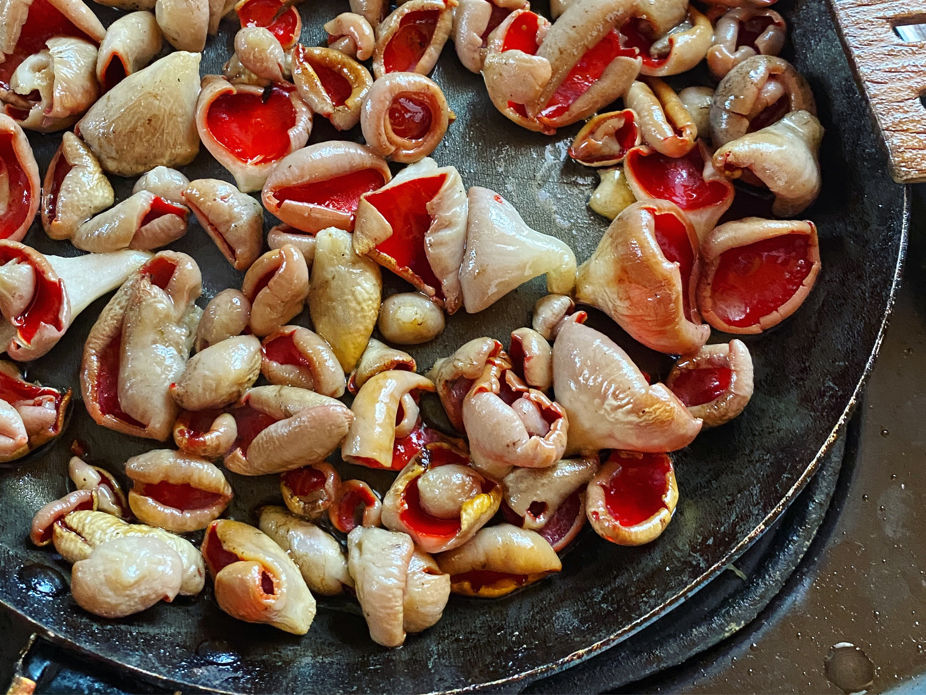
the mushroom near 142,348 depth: 38.0cm
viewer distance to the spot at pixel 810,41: 42.1cm
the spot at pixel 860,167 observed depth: 39.9cm
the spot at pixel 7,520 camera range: 37.4cm
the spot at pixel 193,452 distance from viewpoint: 37.3cm
